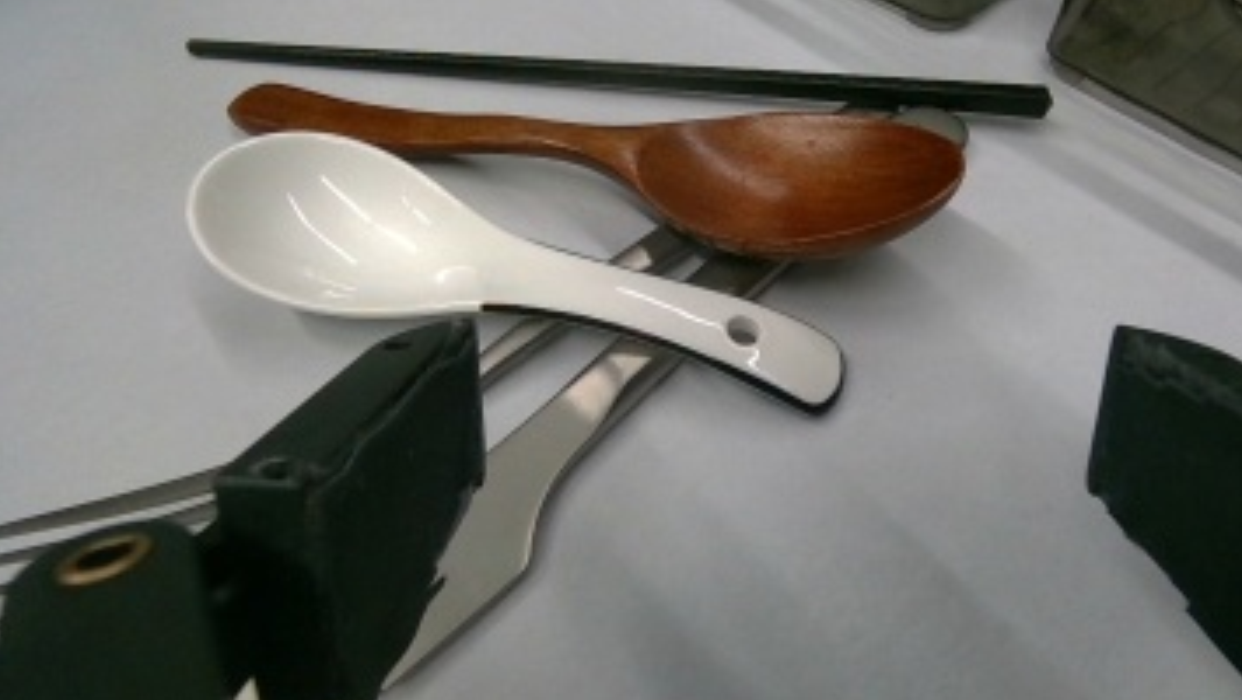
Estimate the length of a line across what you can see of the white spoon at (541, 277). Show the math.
True size: about 13.2 cm
Opposite edges: (194, 191), (836, 351)
Apparent size = sqrt((836 - 194)^2 + (351 - 191)^2) = 662 px
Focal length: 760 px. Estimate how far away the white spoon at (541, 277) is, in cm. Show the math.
Distance = focal length * true size / apparent size = 760 * 13.2 / 662 = 15.2 cm
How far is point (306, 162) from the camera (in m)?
0.162
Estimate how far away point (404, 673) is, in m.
0.114
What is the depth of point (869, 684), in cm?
11.3
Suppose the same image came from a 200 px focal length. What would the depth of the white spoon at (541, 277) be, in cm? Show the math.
Distance = focal length * true size / apparent size = 200 * 13.2 / 662 = 4.0 cm
